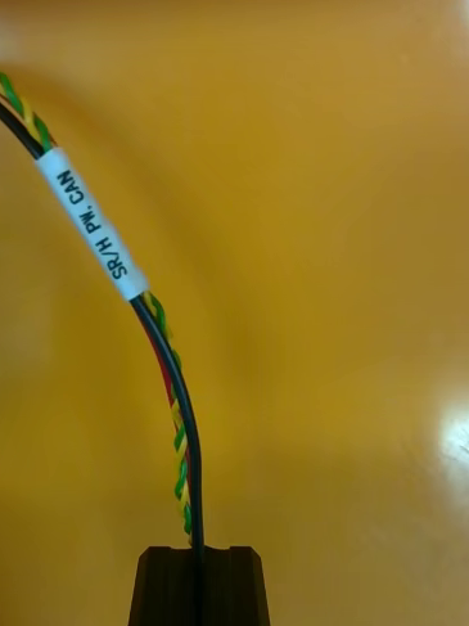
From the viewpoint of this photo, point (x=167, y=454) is 0.112 metres away.
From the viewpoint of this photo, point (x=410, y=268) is 0.099 metres away.
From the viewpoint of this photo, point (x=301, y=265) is 0.098 metres away.
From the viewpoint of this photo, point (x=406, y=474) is 0.118 metres away.
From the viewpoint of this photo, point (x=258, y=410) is 0.109 metres away.
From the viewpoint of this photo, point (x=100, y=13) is 0.080 metres away.
